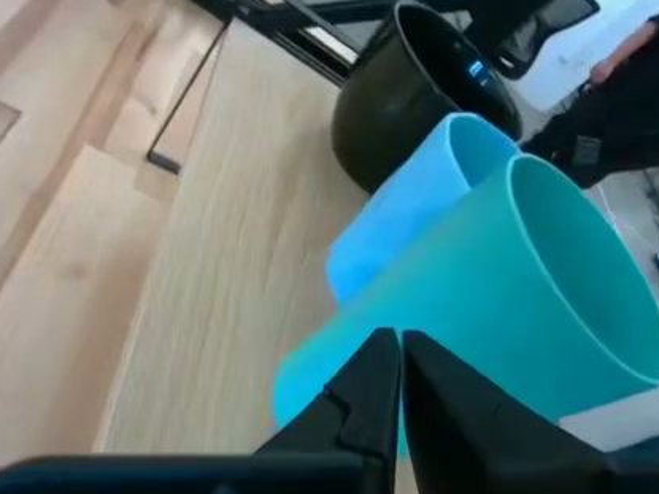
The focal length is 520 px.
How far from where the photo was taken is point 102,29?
0.484 m

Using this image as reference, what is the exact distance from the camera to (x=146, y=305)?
7.67 inches

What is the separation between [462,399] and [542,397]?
0.258 feet

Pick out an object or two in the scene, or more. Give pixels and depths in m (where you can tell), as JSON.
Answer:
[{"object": "light-blue mug", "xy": [407, 208], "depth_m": 0.219}, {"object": "green cup", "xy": [524, 294]}, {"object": "black mug", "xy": [388, 105], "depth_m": 0.291}]

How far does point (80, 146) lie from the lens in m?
0.399

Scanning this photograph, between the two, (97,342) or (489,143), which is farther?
(97,342)

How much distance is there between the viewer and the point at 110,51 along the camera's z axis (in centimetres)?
47.6

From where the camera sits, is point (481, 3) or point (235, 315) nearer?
point (235, 315)

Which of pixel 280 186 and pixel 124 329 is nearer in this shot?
pixel 280 186

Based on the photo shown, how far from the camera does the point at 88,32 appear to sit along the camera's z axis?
1.547 ft

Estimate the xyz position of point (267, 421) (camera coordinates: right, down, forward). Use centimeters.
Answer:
(-2.4, 6.8, 19.9)

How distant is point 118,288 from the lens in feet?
1.165

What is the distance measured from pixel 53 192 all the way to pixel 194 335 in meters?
0.228

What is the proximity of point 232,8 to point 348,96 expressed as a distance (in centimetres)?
37.4

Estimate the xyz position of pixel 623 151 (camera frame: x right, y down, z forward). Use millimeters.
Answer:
(378, -123, 644)

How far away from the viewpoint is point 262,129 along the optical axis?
0.978 feet

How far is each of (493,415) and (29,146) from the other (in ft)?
1.302

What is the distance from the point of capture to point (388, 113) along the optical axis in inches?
11.51
